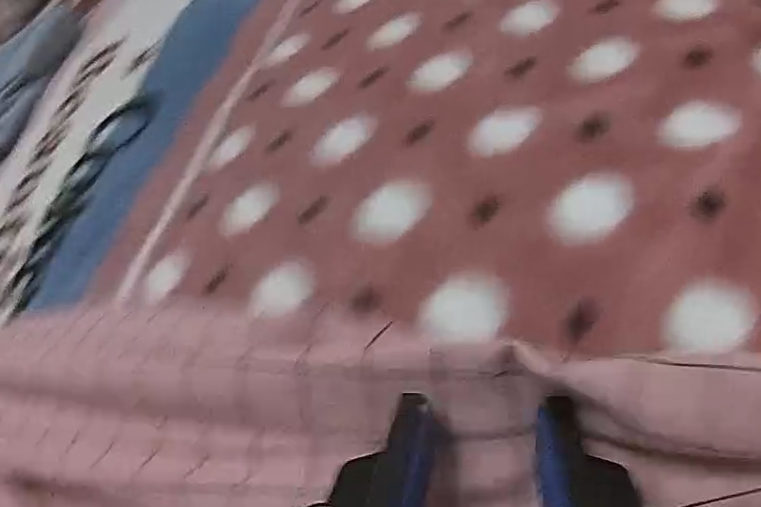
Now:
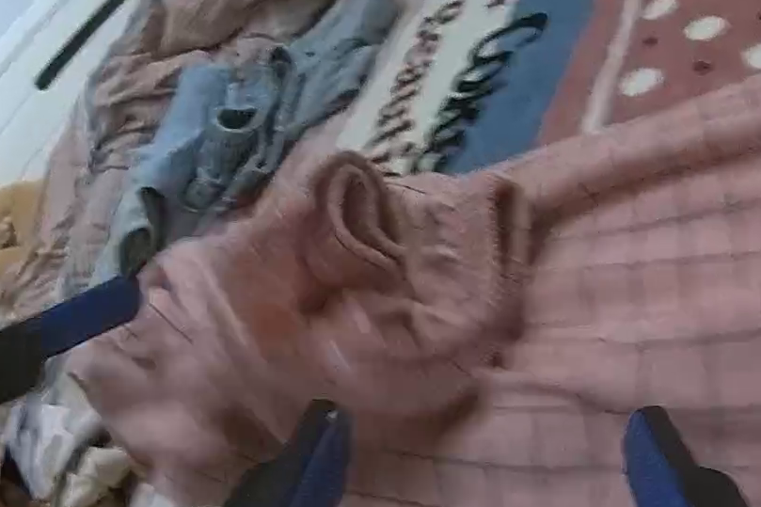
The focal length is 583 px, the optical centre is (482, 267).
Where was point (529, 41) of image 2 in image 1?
[129, 142]
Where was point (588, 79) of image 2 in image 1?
[141, 234]
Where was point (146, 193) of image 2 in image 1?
out of view
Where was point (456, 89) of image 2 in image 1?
[60, 193]
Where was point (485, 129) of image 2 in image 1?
[60, 265]
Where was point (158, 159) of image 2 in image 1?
out of view
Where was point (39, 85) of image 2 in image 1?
out of view
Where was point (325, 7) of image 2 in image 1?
out of view
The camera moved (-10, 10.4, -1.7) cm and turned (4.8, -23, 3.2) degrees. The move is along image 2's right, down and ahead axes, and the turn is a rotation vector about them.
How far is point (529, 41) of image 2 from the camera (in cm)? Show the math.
Match in image 1: (129, 142)
Lens distortion: too large to triangulate
Depth by eye ~ 33.5 cm
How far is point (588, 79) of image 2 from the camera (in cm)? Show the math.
Match in image 1: (141, 234)
Lens distortion: too large to triangulate
Depth by eye ~ 26.6 cm
